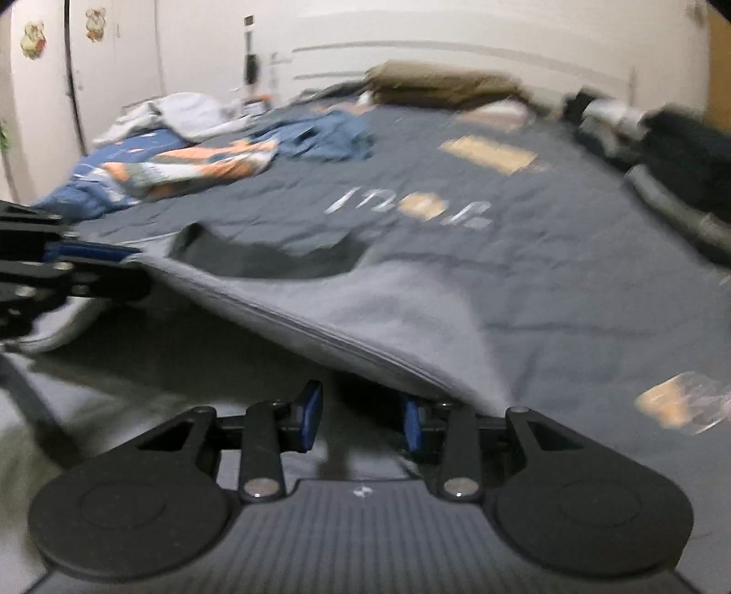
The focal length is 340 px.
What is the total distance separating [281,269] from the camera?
0.31 m

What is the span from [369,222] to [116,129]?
113.4 centimetres

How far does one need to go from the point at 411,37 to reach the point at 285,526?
178.2cm

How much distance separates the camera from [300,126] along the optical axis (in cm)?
72.8

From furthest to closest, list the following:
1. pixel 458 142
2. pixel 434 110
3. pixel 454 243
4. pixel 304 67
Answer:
pixel 304 67 > pixel 434 110 > pixel 458 142 > pixel 454 243

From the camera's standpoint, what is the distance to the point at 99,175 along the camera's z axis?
0.48 m

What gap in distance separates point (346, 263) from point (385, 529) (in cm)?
25.6

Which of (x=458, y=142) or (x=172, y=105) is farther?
(x=172, y=105)

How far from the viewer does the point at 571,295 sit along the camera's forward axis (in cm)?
28.3

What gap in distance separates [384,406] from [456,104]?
1.31m

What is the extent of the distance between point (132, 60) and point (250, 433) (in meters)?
2.60

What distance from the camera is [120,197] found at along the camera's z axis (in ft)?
1.58

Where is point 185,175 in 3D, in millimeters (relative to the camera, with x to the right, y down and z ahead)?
(-285, -213, 469)

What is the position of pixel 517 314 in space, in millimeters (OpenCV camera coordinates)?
(133, 6, 268)

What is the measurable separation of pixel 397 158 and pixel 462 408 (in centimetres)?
59.6

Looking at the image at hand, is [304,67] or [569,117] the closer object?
[569,117]

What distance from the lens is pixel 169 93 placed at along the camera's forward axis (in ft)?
5.90

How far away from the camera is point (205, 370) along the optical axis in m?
0.18

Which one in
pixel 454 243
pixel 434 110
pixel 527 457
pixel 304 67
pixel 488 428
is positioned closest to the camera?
pixel 527 457

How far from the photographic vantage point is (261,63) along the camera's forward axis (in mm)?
1558

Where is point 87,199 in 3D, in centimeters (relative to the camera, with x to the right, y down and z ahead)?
(-51.2, -20.1, 45.8)

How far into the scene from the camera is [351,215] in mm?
404

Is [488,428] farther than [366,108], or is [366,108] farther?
[366,108]
